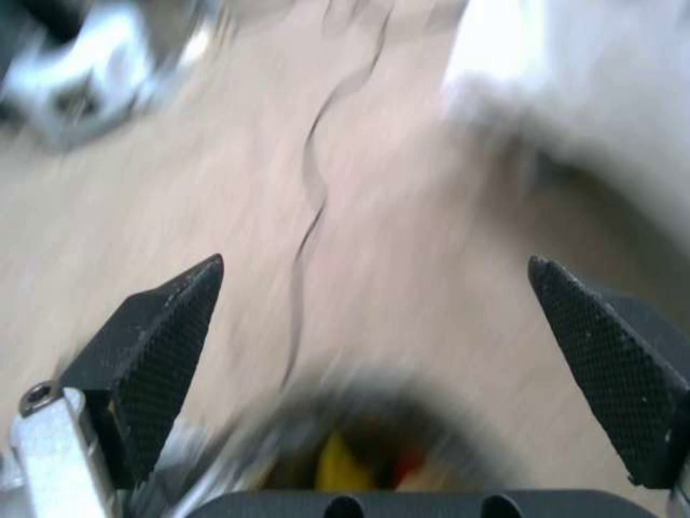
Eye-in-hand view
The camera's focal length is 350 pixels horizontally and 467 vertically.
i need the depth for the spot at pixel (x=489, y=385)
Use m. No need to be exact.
about 0.57 meters
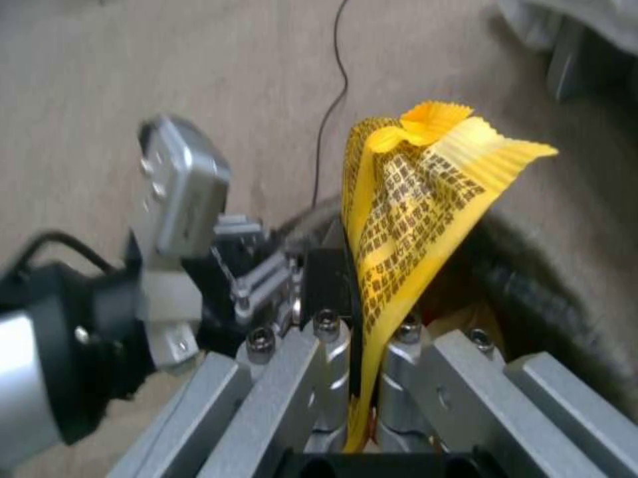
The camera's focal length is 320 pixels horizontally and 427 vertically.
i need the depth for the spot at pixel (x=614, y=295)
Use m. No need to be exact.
about 0.47 meters
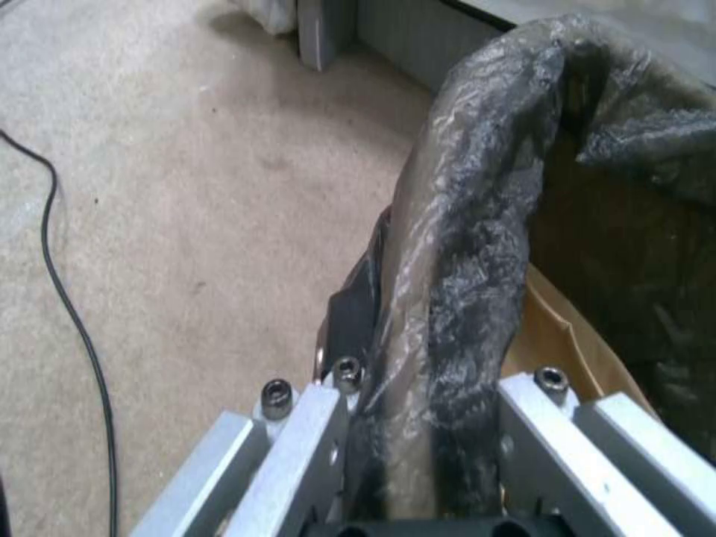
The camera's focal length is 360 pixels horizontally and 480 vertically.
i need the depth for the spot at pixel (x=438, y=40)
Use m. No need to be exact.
about 0.65 meters
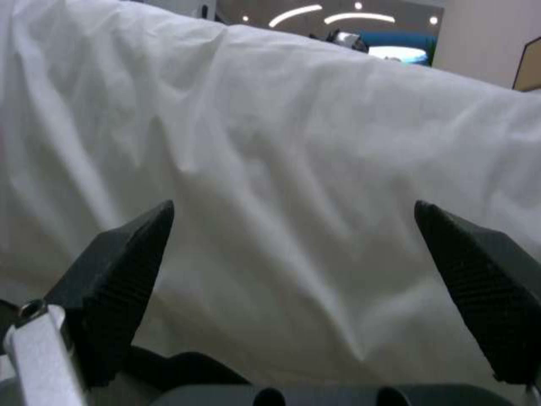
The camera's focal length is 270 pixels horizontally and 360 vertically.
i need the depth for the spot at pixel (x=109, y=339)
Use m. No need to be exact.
about 0.08 meters
